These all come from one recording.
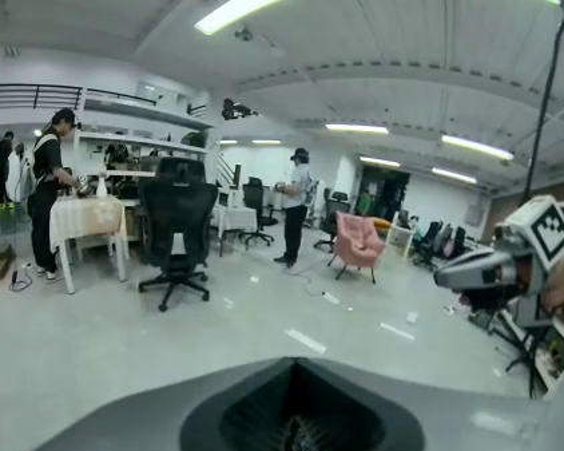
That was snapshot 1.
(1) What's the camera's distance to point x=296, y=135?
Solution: Maybe 566 centimeters.
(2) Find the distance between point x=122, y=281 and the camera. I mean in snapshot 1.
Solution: I'd estimate 165 centimeters.
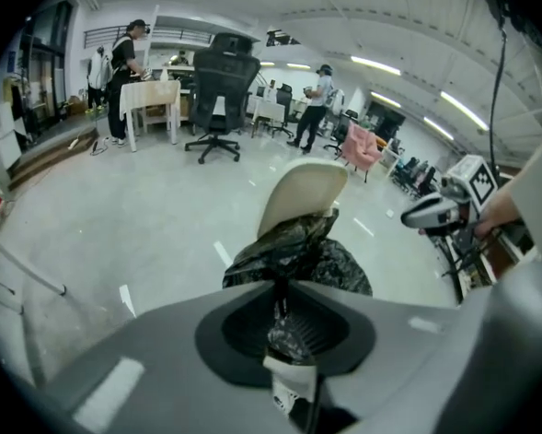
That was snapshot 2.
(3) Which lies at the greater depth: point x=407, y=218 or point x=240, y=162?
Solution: Point x=240, y=162, it's more distant.
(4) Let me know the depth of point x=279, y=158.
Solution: 183 centimeters or so.
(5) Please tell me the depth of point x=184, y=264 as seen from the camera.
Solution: Roughly 60 centimeters.
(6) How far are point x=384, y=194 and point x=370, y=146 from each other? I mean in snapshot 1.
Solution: Straight line: 151 centimeters.
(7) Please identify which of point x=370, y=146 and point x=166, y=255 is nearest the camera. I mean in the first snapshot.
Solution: Pretty sure it's point x=166, y=255.
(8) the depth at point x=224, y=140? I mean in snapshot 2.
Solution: Maybe 152 centimeters.
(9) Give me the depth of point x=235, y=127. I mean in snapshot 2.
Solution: Maybe 117 centimeters.
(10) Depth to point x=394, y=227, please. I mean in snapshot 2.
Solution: 143 centimeters from the camera.
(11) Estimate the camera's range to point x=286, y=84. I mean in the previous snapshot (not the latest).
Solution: 307 centimeters.
